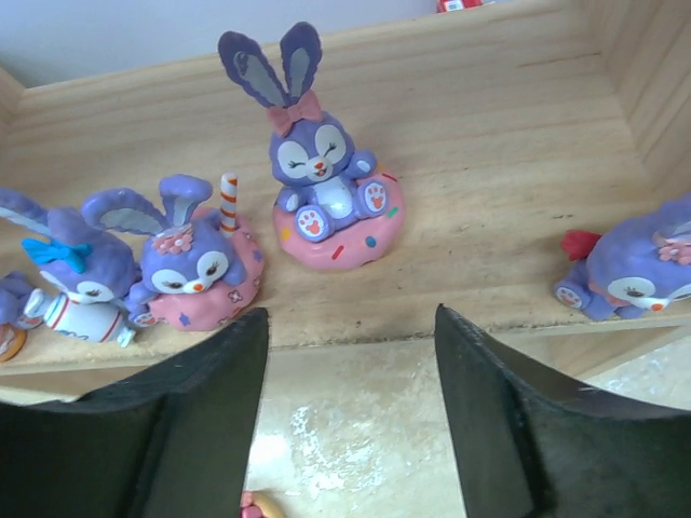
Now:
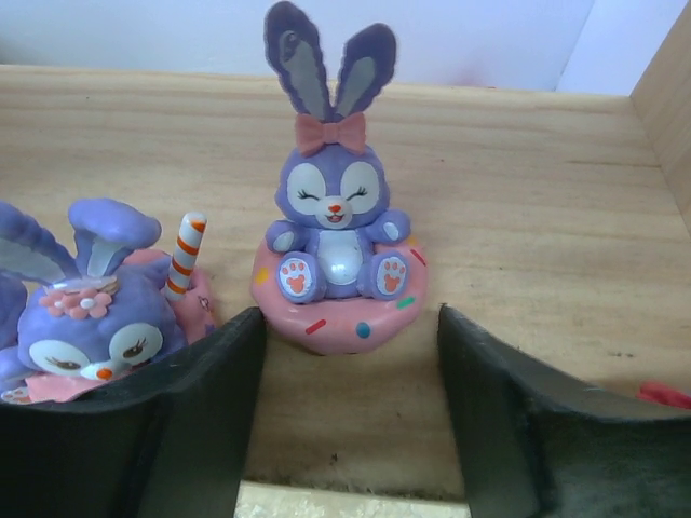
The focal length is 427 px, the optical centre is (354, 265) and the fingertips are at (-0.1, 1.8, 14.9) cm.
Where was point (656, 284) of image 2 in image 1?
[591, 157]
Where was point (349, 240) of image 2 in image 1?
[336, 184]
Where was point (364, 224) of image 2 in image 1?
[342, 168]
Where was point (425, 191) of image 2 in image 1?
[401, 118]
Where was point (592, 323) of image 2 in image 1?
[540, 197]
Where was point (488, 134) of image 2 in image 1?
[448, 56]
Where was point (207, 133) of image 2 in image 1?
[220, 107]
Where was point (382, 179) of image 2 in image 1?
[344, 132]
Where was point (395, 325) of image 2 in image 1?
[392, 230]
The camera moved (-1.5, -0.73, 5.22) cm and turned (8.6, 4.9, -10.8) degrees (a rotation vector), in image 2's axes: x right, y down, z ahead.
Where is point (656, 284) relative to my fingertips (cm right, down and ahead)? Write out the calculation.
Same point in image 1: (591, 157)
Lens distortion: small
Corrected for the turn = (591, 157) rotated by (-8.6, -4.9, 10.8) degrees = (551, 266)
Disparity in x = 551 − 656 = -105 px
Pixels from centre = 551 − 354 = 197 px
Depth = (focal length × move right − pixels from centre × move ahead) ÷ disparity = (427 × (-1.5) − 197 × 5.22) ÷ (-105) = (-640.5 − 1028.34) ÷ (-105) = -1668.84 ÷ (-105) = 15.9 cm
Right of the camera ≈ 11.5 cm
Down from the camera ≈ 0.7 cm
From the fingertips = (right, down, depth) − fingertips = (11.5, 0.7, 15.9) − (-0.1, 1.8, 14.9) = (11.6, -1.1, 1.0) cm
Between the fingers? no
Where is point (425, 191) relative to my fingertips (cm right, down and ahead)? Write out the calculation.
Same point in image 1: (401, 118)
Lens distortion: small
Corrected for the turn = (401, 118) rotated by (-8.6, -4.9, 10.8) degrees = (383, 195)
Disparity in x = 383 − 425 = -42 px
Pixels from centre = 383 − 354 = 29 px
Depth = (focal length × move right − pixels from centre × move ahead) ÷ disparity = (427 × (-1.5) − 29 × 5.22) ÷ (-42) = (-640.5 − 151.38) ÷ (-42) = -791.88 ÷ (-42) = 18.9 cm
Right of the camera = (x − centre x) × depth ÷ focal length = (425 − 354) × 18.9 ÷ 427 = 3.1 cm
Down from the camera = (y − centre y) × depth ÷ focal length = (191 − 265) × 18.9 ÷ 427 = -3.3 cm
From the fingertips = (right, down, depth) − fingertips = (3.1, -3.3, 18.9) − (-0.1, 1.8, 14.9) = (3.2, -5.1, 4.0) cm
Between the fingers? no
